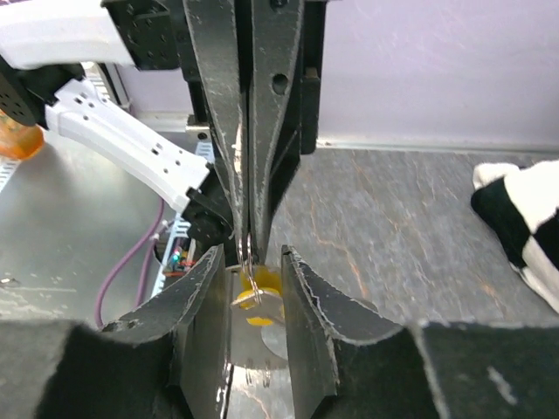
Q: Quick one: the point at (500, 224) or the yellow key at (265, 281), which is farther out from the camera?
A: the point at (500, 224)
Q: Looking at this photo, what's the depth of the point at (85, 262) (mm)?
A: 556 mm
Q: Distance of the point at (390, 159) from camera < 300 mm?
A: no
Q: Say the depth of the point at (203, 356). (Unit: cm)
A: 8.3 cm
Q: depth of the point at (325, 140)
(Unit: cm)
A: 73.9 cm
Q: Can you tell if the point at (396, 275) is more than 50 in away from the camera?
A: no
